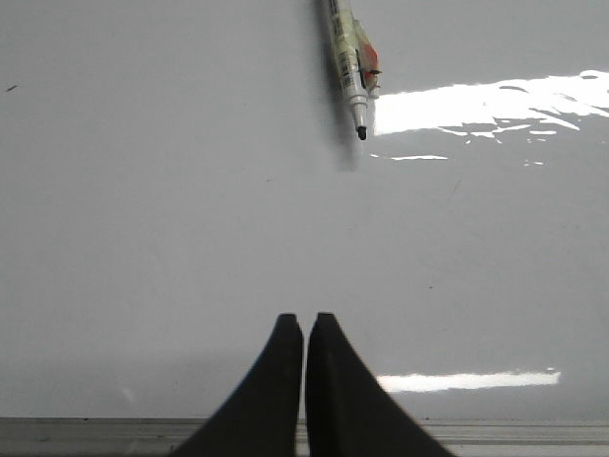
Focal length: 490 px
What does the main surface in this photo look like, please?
It is a smooth, plain, light grey surface with a few small specks.
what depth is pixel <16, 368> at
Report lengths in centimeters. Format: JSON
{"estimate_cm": 27.3}
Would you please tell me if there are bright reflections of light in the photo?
Yes, there are.
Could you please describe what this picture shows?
A slim, pale, pen-like object with a dark tip and a bit of red beside it is at the top of a plain, light grey surface, with dark gripper fingers at the bottom edge.
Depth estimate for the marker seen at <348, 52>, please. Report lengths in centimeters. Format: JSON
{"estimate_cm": 29.4}
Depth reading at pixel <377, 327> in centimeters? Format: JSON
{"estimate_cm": 27.1}
